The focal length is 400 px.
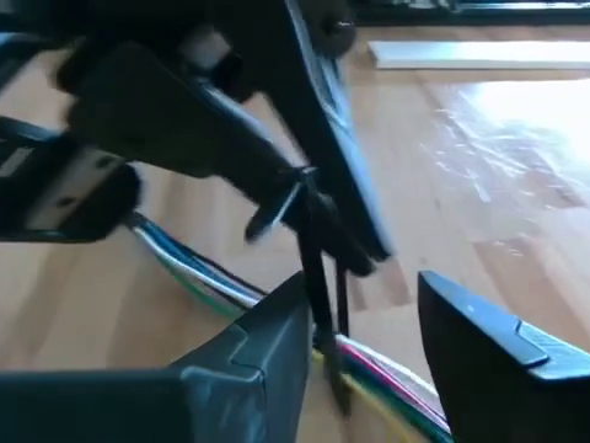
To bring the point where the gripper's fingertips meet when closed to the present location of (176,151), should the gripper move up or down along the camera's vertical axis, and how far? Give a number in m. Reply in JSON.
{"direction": "up", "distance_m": 0.036}

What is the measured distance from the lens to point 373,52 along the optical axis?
396 mm

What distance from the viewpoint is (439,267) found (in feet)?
0.639

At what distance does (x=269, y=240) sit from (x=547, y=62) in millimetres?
350

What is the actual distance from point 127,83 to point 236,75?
2.6 centimetres

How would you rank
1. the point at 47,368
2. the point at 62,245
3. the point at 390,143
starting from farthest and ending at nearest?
the point at 390,143 → the point at 62,245 → the point at 47,368

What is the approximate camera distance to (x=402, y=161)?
26.3 cm

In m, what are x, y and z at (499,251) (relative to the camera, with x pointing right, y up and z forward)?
(0.108, -0.016, 0.201)

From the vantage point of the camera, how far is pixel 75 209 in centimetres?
15.0

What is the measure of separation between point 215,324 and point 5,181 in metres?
0.091

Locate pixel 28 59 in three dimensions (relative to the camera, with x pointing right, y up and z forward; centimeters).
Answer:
(-25.1, 15.3, 40.3)

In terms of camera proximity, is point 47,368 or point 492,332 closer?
point 492,332

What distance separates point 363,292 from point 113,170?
0.378 feet

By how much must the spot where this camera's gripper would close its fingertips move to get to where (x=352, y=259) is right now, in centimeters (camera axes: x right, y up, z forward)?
(-0.7, 1.0, -1.4)

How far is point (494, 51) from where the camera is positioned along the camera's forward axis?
1.278ft

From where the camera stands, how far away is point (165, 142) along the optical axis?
4.05 inches

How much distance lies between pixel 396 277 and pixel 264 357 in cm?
14.0

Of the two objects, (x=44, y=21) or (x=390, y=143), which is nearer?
(x=44, y=21)

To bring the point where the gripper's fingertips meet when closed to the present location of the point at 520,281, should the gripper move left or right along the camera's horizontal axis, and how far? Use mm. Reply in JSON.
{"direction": "right", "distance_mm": 90}

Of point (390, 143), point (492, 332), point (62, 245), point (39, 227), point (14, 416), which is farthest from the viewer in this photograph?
point (390, 143)

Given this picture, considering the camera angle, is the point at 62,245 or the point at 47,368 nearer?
the point at 47,368

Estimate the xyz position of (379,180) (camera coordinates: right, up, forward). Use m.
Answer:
(0.053, 0.026, 0.249)

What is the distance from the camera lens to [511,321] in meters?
0.072

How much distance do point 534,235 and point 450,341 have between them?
0.162 metres

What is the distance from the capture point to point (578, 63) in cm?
37.2

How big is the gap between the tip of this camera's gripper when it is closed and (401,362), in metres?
0.067

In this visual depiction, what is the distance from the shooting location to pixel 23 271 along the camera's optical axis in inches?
8.04
